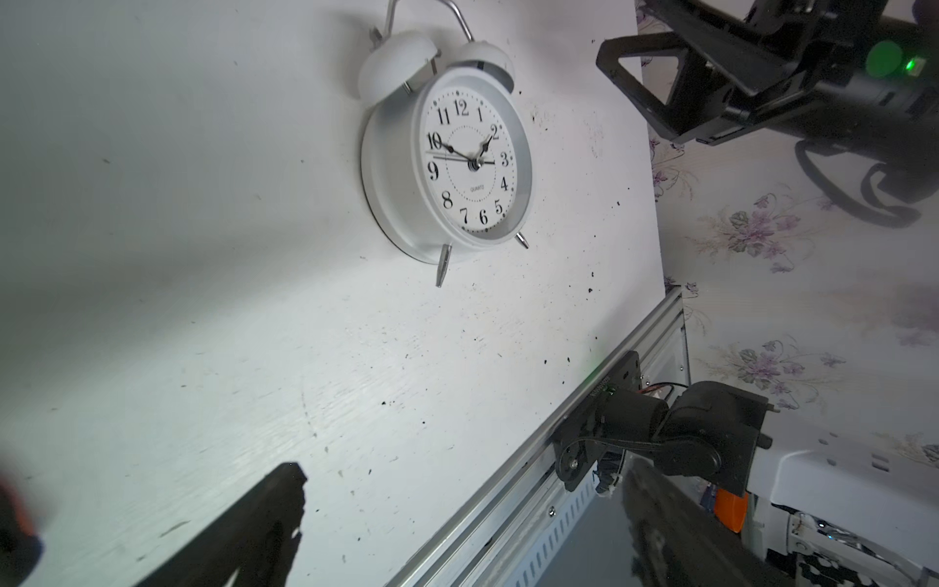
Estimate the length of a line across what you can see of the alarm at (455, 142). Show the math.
Real span ~ 11.6 cm
Edge pixels: (361, 145), (527, 140)
Span in pixels = sqrt((527 - 361)**2 + (145 - 140)**2) = 166 px
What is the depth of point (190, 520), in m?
0.157
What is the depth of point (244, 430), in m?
0.171
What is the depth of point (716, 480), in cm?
29.5
